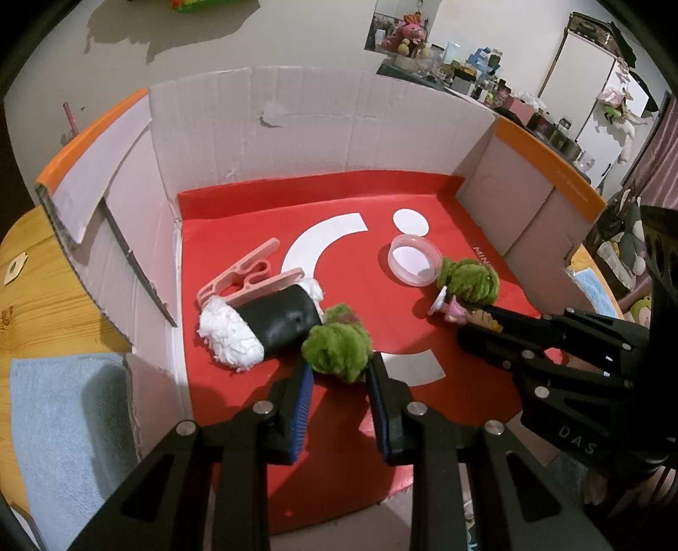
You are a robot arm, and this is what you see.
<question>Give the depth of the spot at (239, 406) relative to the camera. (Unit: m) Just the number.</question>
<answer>0.110</answer>
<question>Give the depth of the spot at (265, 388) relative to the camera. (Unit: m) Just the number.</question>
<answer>0.118</answer>
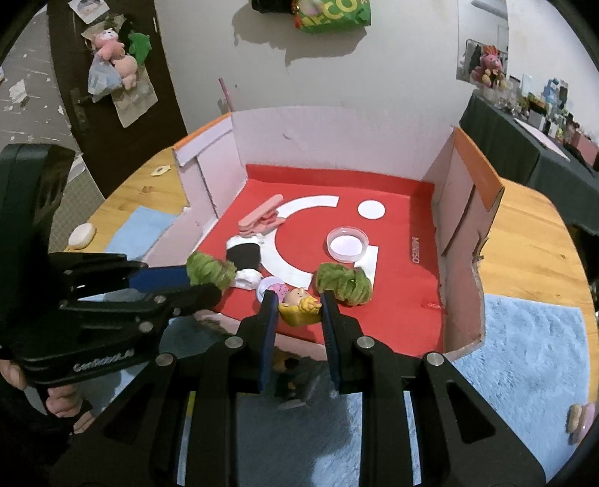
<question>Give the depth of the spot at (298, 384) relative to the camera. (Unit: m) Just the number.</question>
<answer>0.145</answer>
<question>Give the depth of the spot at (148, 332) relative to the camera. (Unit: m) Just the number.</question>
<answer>0.085</answer>
